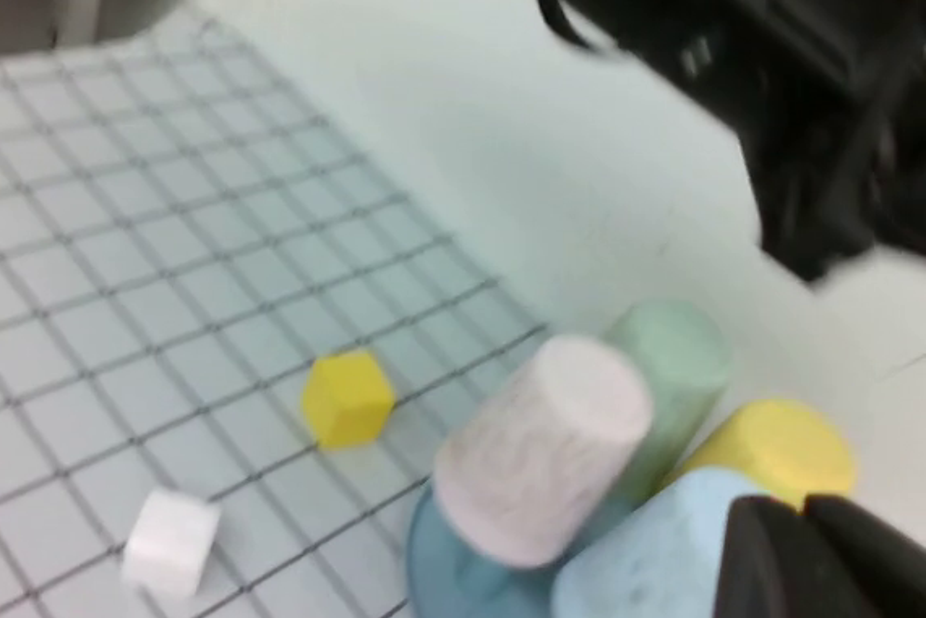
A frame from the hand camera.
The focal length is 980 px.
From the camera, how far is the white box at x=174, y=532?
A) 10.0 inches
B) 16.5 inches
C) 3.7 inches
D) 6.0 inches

B

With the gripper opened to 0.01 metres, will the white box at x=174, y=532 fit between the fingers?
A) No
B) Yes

A

